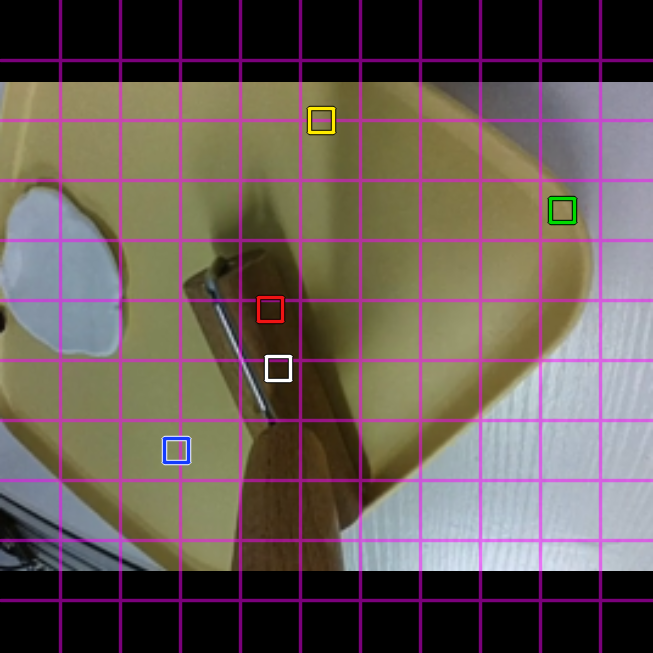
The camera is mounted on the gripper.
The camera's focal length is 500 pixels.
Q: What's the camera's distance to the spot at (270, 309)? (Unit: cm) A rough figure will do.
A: Maybe 15 cm.
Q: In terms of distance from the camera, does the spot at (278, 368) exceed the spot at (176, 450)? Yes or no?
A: no
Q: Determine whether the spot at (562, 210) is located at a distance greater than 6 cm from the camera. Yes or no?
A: yes
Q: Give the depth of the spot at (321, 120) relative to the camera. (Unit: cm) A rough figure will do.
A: Depth: 14 cm.
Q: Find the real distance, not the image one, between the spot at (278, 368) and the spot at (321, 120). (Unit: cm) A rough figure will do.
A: Estimated: 8 cm.
